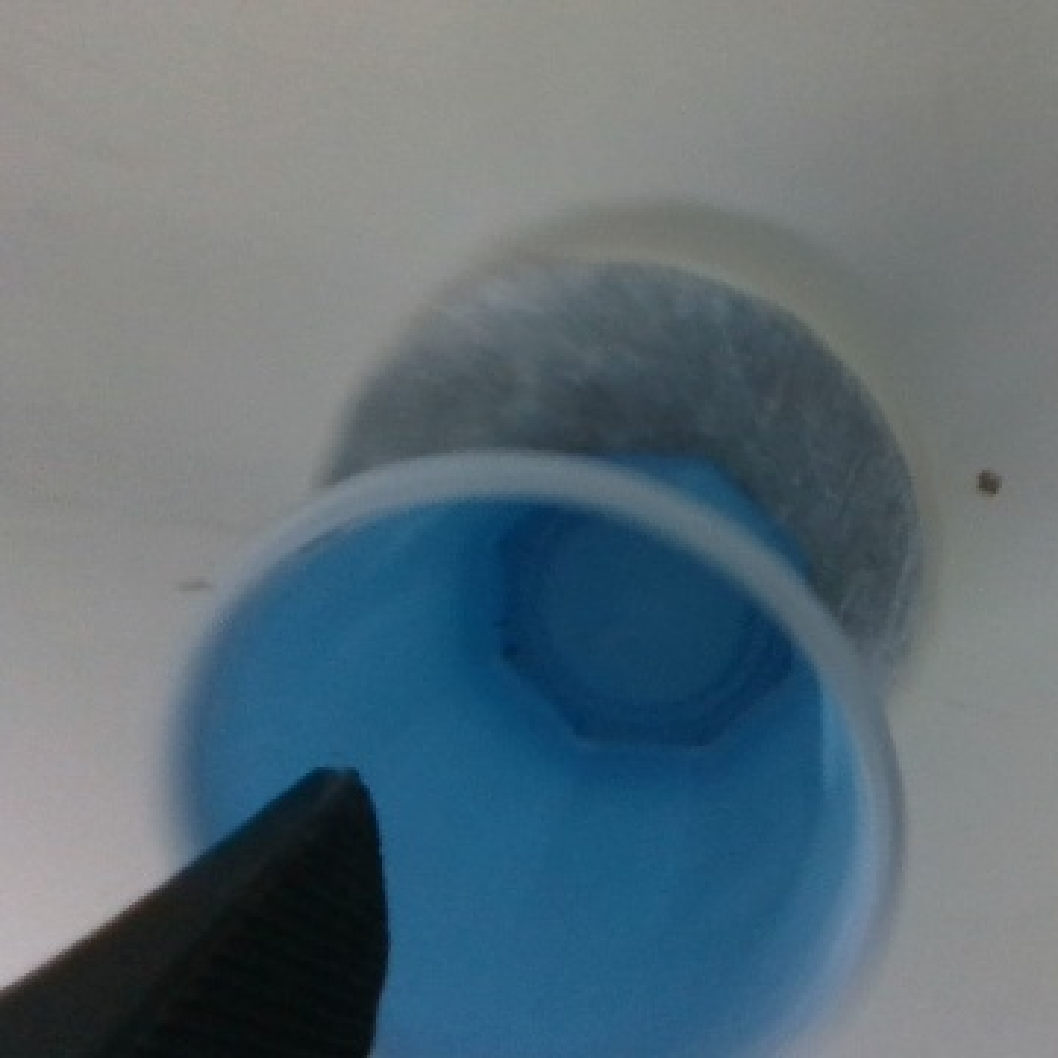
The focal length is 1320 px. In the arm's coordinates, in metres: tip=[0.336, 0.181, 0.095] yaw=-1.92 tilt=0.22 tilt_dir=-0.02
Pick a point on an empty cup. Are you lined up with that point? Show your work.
Empty cup: pixel (545, 750)
Going straight down, the gripper lands at: (782, 679)
Error right in the image ≈ -0.035 m
Error up in the image ≈ -0.012 m
Image right, in the arm's axes = (cos(yaw), sin(yaw)) = (cos(-1.92), sin(-1.92)) = (-0.342, -0.940)
Image up, in the arm's axes = (-sin(yaw), cos(yaw)) = (0.940, -0.342)
Move = error right * image right + error up * image up = -0.035 * (-0.342, -0.940) + (-0.012) * (0.940, -0.342) = (0.001, 0.037) m
New position = tip + move = (0.336, 0.181) + (0.001, 0.037) = (0.337, 0.218) m
Distance to move = sqrt(0.001^2 + 0.037^2) = 0.037 m
Lined up (within 0.02 m)? 0.037 >= 0.02, so no
